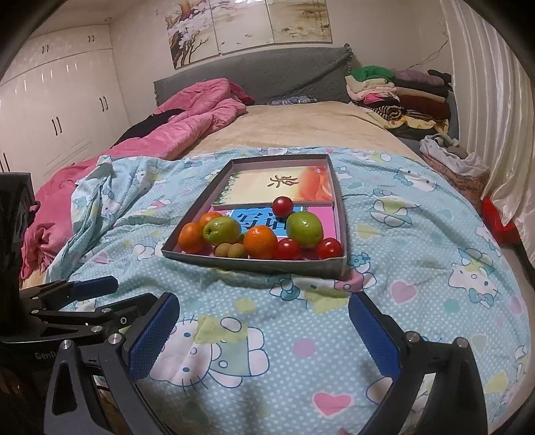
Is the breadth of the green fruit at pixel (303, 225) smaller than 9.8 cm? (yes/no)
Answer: yes
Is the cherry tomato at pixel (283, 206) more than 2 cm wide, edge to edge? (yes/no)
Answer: yes
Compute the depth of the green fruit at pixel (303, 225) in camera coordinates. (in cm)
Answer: about 22.3 cm
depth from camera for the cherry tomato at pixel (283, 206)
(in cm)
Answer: about 29.0 cm
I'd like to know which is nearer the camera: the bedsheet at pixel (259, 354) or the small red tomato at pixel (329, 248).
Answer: the bedsheet
